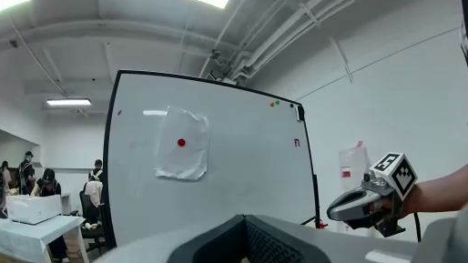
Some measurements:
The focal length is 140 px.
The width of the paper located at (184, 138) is 20.8 cm.
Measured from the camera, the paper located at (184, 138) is 56.2 cm away.
